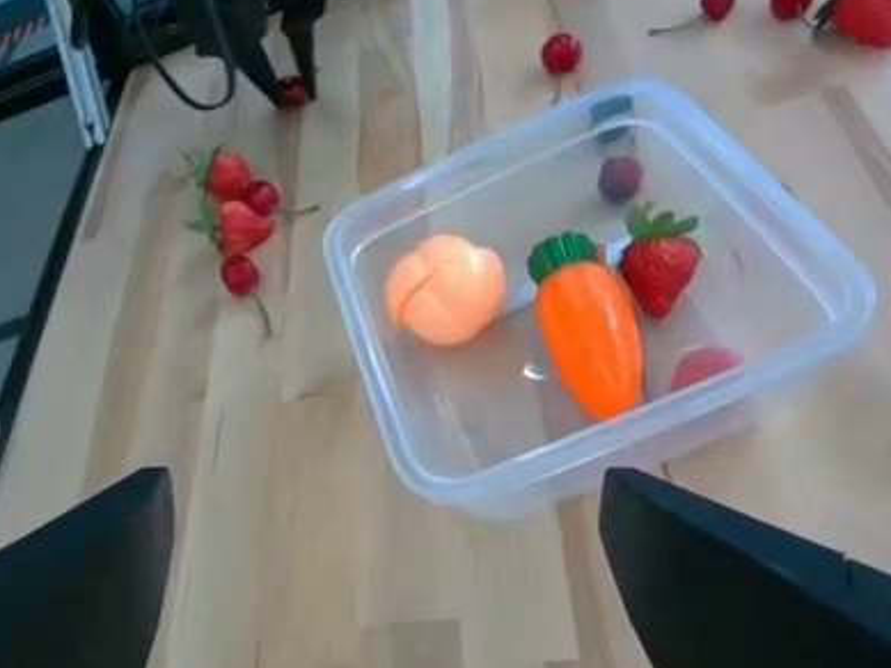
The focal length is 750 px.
Question: From the camera's view, which of right or left makes the statement 'the strawberry at column 658, row 259 lies to the ___ of the round peach-coloured fruit at column 445, row 282' untrue?
Answer: Left.

Question: If the strawberry at column 658, row 259 were slid straight up to the top edge of the photo, would it still be in the left half?
Answer: No.

Question: To guide a person at the camera from the carrot at column 582, row 303 to the round peach-coloured fruit at column 445, row 282, do I say go right or left?
Answer: Left.

Question: To centre the carrot at column 582, row 303 in a zoomed-in view, which direction should the image itself be dragged, right or left?
Answer: Left.

